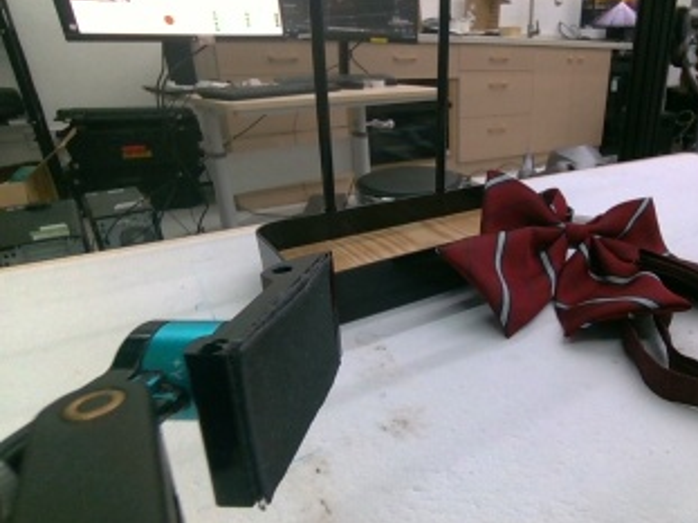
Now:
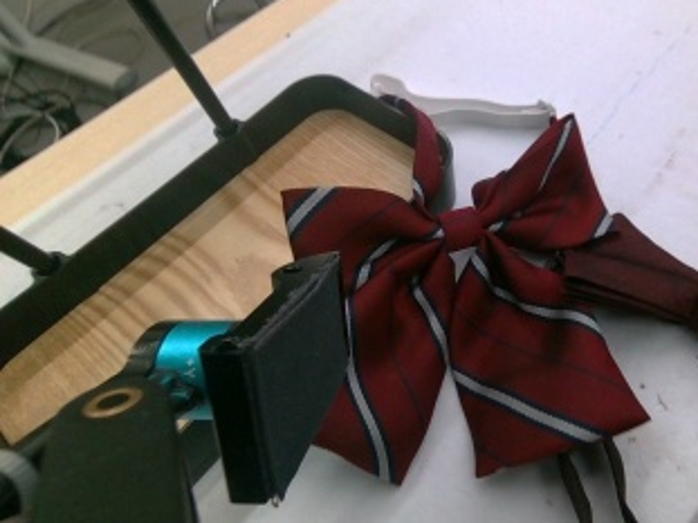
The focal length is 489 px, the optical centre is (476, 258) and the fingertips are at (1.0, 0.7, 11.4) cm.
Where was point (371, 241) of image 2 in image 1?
[522, 218]
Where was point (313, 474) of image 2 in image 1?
[460, 322]
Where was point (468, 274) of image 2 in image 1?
[576, 255]
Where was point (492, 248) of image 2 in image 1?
[594, 245]
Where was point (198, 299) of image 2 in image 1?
[399, 249]
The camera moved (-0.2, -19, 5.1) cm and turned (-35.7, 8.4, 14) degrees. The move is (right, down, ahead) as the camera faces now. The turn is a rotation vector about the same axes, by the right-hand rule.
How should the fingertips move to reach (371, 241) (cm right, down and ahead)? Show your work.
In image 1: (522, 218)
Lens distortion: small
With the camera's turn undone = (522, 218) rotated by (35.7, -8.4, -14) degrees = (390, -159)
Shift in y = -159 - 241 = -400 px
Pixels from centre = -159 - 258 = -417 px
Depth = (focal length * move down - pixels from centre * move ahead) / shift = (489 * (-19) - (-417) * 5.1) / (-400) = (-9291 - (-2126.7)) / (-400) = -7164.3 / (-400) = 17.9 cm
Right of the camera = (x - centre x) * depth / focal length = (371 - 476) * 17.9 / 489 = -3.8 cm
Down from the camera = (y - centre y) * depth / focal length = (241 - 258) * 17.9 / 489 = -0.6 cm
Offset = (right, down, depth) - fingertips = (-3.8, -0.6, 17.9) - (1.0, 0.7, 11.4) = (-4.8, -1.3, 6.5) cm
Between the fingers? no
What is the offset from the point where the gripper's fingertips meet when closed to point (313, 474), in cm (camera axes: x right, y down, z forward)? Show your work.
In image 1: (460, 322)
Lens distortion: small
With the camera's turn undone = (460, 322) rotated by (35.7, -8.4, -14) degrees = (356, 9)
Shift in y = 9 - 474 = -465 px
Pixels from centre = 9 - 258 = -249 px
Depth = (focal length * move down - pixels from centre * move ahead) / shift = (489 * (-19) - (-249) * 5.1) / (-465) = (-9291 - (-1269.9)) / (-465) = -8021.1 / (-465) = 17.2 cm
Right of the camera = (x - centre x) * depth / focal length = (313 - 476) * 17.2 / 489 = -5.7 cm
Down from the camera = (y - centre y) * depth / focal length = (474 - 258) * 17.2 / 489 = 7.6 cm
Offset = (right, down, depth) - fingertips = (-5.7, 7.6, 17.2) - (1.0, 0.7, 11.4) = (-6.7, 6.9, 5.8) cm
Between the fingers? no
